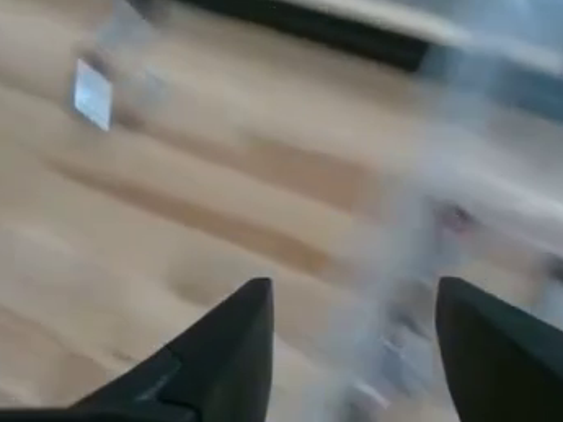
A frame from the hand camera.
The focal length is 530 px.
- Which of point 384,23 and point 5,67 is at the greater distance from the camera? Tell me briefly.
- Point 5,67 is further.
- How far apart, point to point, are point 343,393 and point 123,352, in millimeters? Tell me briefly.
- The distance is about 135 mm.
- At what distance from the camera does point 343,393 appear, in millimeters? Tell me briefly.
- It's 301 mm away.
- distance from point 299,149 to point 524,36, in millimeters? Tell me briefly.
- About 159 mm.
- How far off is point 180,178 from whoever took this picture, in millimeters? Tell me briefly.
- The depth is 347 mm.
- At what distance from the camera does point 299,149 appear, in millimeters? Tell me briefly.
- 338 mm or so.
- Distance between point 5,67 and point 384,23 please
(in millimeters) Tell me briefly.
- 268 mm or so.
